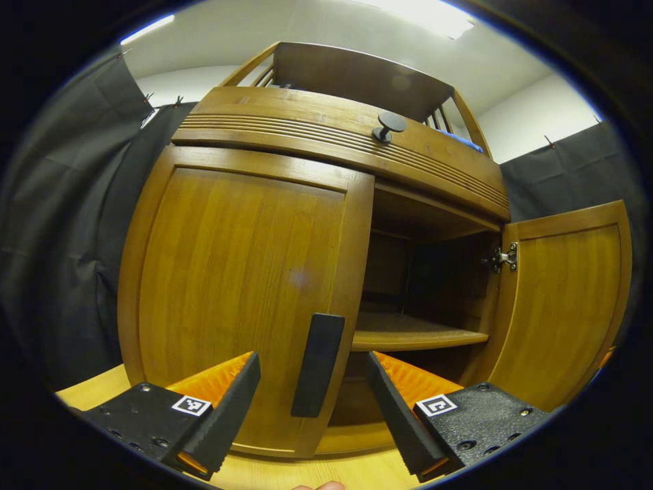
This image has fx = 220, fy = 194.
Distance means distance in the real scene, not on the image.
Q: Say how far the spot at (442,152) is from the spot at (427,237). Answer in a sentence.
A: It's about 27.0 centimeters.
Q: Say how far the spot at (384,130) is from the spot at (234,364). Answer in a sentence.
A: It's about 31.8 centimeters.
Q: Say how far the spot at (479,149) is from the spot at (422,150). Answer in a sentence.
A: It's about 20.8 centimeters.
